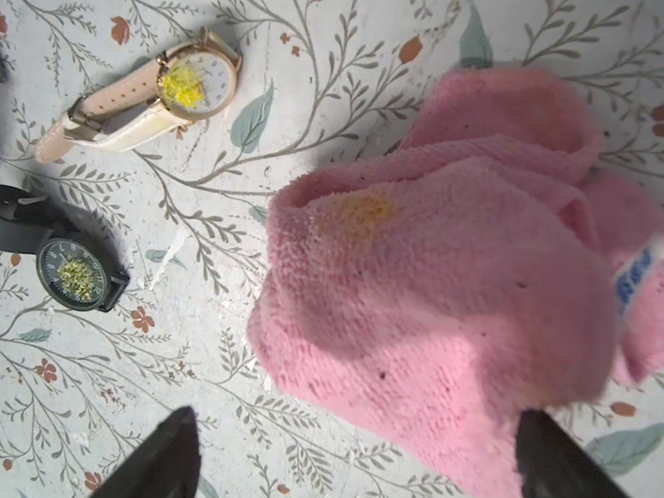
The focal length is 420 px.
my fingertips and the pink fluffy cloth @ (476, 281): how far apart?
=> About 4.1 cm.
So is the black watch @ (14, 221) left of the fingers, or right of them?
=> Left.
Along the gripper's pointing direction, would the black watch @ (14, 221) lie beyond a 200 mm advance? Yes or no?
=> No.
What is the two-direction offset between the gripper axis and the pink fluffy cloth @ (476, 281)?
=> Right by 2.6 cm, up by 2.5 cm.
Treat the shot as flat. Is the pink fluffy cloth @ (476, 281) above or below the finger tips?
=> Above.
